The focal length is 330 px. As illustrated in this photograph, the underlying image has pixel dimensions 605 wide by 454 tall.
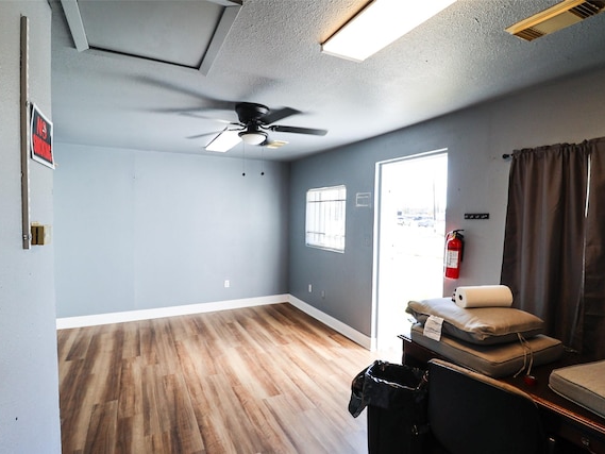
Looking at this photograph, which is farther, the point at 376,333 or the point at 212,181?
the point at 212,181

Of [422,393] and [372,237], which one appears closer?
[422,393]

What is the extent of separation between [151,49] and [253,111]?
3.18 feet

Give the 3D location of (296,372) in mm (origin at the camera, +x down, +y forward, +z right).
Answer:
(1461, 3279, -60)

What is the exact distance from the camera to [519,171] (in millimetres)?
2255

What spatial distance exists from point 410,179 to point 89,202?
169 inches

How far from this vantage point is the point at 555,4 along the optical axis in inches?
51.7

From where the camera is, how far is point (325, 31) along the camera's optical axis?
155 centimetres

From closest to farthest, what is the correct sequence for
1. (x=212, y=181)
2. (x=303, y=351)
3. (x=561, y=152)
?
(x=561, y=152) < (x=303, y=351) < (x=212, y=181)

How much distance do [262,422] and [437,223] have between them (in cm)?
271

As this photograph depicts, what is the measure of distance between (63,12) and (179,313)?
4400mm

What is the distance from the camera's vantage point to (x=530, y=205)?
7.13 feet

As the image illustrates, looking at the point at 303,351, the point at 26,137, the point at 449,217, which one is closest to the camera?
the point at 26,137

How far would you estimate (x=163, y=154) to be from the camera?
4907mm

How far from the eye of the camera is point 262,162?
5600 mm

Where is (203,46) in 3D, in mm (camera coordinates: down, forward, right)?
(-955, 1735, -520)

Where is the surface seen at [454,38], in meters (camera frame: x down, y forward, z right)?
(-0.93, 1.60, 0.75)

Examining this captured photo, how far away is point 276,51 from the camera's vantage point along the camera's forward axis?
1.77m

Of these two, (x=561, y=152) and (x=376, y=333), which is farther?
(x=376, y=333)

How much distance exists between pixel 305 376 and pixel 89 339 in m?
2.82

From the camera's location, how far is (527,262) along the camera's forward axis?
218 centimetres

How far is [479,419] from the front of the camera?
129 cm

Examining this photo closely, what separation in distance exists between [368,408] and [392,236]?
2.33 meters
